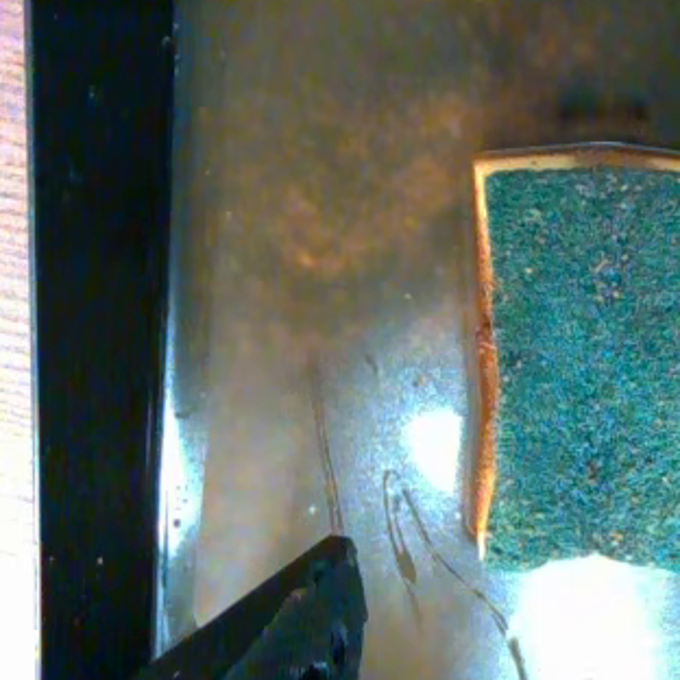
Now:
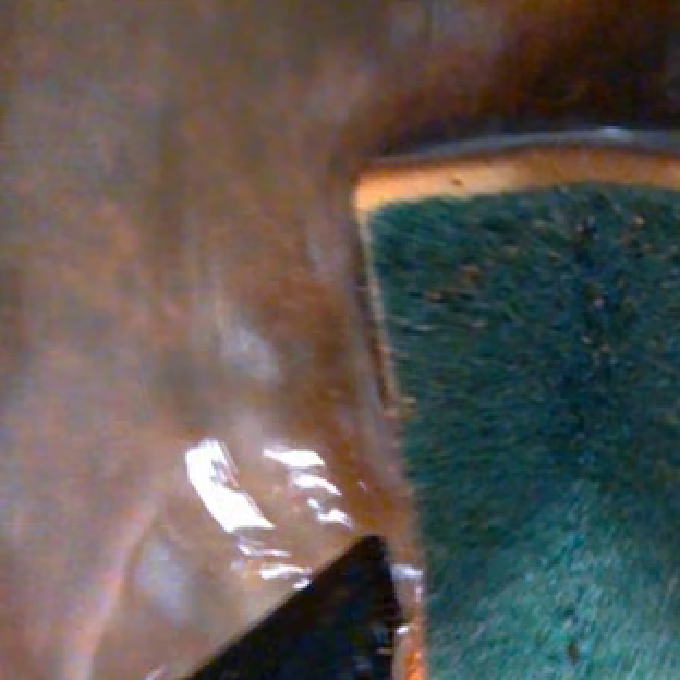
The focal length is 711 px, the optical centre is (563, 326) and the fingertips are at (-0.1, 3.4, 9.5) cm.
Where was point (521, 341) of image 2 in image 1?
[566, 255]
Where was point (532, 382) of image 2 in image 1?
[572, 281]
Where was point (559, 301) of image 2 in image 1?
[589, 234]
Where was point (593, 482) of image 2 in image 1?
[610, 351]
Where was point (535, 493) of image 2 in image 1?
[569, 352]
